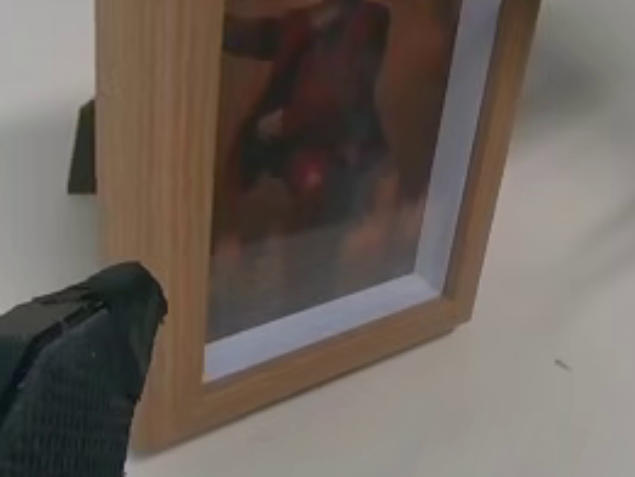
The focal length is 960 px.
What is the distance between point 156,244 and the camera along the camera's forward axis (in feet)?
0.691

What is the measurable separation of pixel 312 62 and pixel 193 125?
0.110ft

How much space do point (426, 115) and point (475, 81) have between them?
0.015 meters

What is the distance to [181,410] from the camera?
0.763 ft

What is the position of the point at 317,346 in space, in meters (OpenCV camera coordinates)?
(0.000, 0.028, 0.255)

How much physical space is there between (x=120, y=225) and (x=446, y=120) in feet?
0.290

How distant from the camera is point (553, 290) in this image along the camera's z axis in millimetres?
320

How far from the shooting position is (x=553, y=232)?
1.115 feet

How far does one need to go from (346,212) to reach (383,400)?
0.182 ft

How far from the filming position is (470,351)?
289 mm

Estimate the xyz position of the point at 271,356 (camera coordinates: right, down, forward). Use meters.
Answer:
(-0.011, 0.030, 0.246)

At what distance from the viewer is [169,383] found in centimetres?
22.7

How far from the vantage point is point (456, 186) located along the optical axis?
26.3cm

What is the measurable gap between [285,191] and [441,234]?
60mm

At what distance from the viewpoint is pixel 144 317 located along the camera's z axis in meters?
0.102

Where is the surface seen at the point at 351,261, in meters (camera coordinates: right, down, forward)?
(0.010, 0.006, 0.260)

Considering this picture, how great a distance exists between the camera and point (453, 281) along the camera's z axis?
0.279 meters
